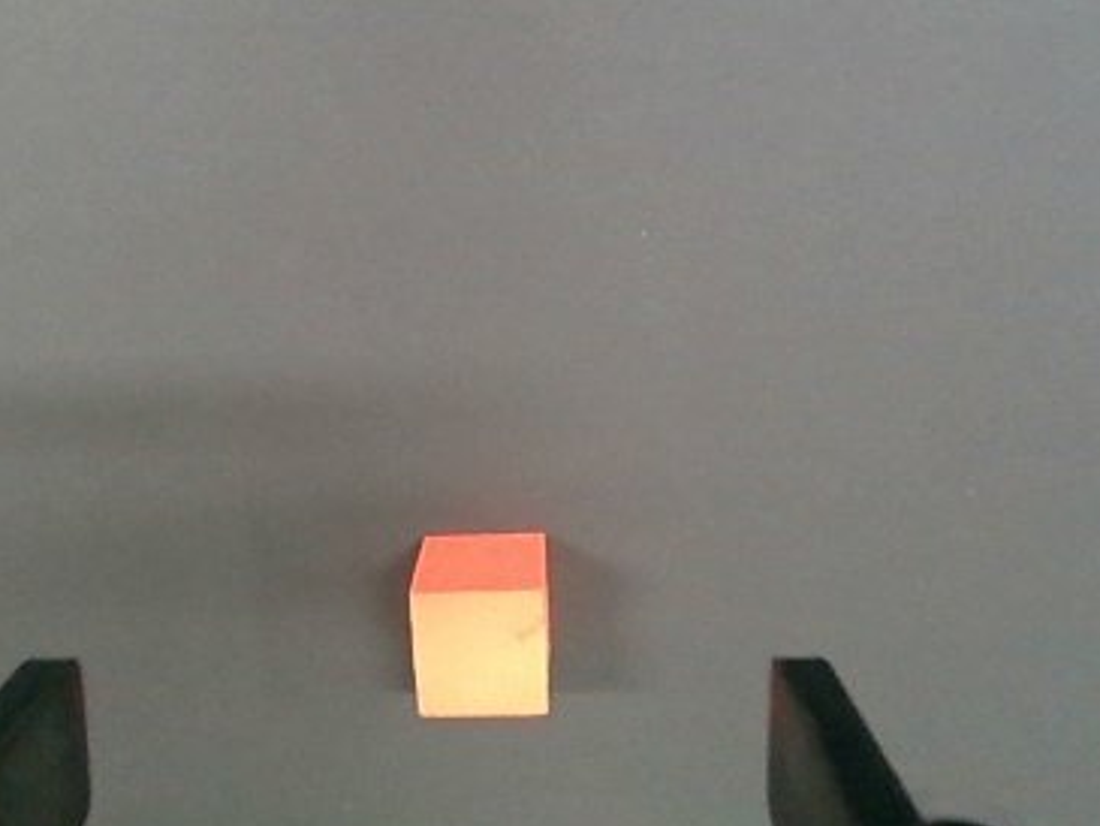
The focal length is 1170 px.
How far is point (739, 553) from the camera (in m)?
0.575
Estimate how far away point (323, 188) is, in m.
0.549
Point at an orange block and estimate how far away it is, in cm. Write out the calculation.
Position in the image: (477, 601)
Edges: (480, 535), (480, 715)
Apparent size = 715 − 535 = 180 px
True size ≈ 8.4 cm
Depth = focal length × true size ÷ apparent size = 1170 × 8.4 ÷ 180 = 54.6 cm
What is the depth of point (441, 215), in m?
0.549
